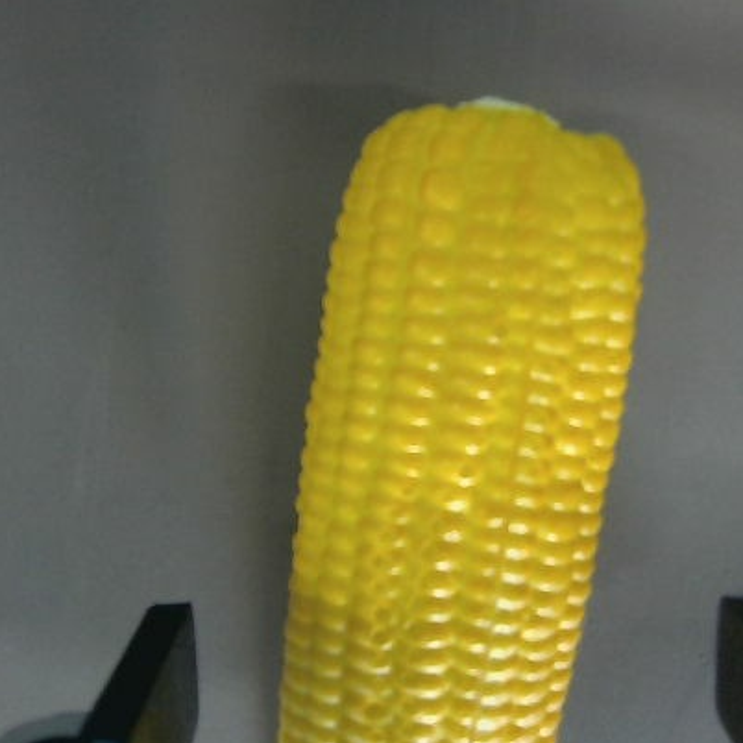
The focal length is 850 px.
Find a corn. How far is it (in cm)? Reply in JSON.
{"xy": [464, 411], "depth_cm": 12.5}
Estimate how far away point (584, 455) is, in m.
0.132
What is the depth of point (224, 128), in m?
0.164
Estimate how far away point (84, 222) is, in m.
0.162
